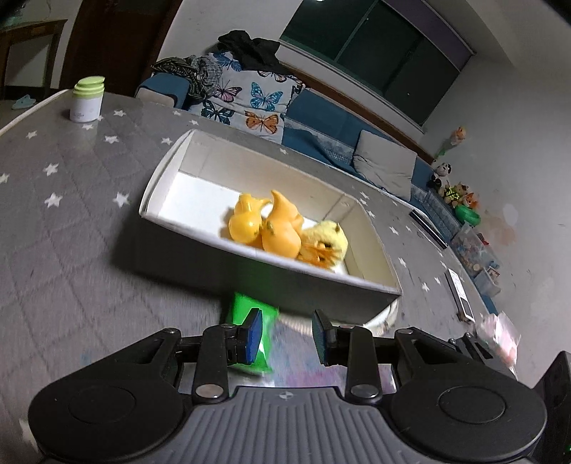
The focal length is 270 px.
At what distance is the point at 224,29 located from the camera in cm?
133.0

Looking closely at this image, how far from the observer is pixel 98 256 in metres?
0.20

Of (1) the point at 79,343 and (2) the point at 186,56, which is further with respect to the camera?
(2) the point at 186,56

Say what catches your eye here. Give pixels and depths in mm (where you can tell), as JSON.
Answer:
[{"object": "green lid", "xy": [89, 86], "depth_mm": 283}, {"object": "pale yellow plush chick", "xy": [327, 239], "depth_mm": 318}, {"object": "green wrapped packet", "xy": [246, 311]}, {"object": "white box", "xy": [161, 178], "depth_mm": 217}]

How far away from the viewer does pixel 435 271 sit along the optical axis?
56.9 centimetres

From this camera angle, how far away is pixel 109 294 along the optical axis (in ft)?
0.62

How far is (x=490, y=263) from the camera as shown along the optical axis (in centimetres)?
162.6

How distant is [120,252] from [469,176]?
109.31 inches

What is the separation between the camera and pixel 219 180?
0.36 meters

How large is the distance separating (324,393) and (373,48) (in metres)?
3.06

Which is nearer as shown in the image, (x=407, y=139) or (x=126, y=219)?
(x=126, y=219)

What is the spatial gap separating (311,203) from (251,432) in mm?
381

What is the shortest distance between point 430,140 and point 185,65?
105.70 inches

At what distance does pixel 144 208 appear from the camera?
18.0 cm

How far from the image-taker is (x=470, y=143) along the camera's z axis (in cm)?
206.7

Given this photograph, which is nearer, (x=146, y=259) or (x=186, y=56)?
(x=146, y=259)

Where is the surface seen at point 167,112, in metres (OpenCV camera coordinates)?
(-0.261, -0.300, 0.476)

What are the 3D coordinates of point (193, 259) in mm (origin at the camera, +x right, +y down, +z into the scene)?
(-77, 7, 206)
